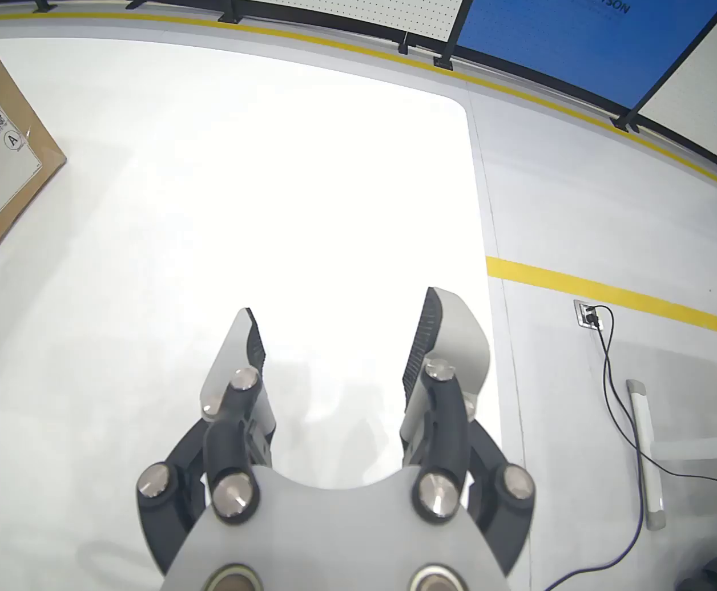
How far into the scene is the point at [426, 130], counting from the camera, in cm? Approx. 35.1 cm
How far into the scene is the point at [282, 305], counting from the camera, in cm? Approx. 21.3 cm
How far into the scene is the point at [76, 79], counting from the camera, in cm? Approx. 28.3 cm
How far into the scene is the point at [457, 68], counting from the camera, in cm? Approx. 187.9 cm
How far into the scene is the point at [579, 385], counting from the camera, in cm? Approx. 97.1 cm
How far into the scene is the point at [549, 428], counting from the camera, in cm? Approx. 89.8 cm
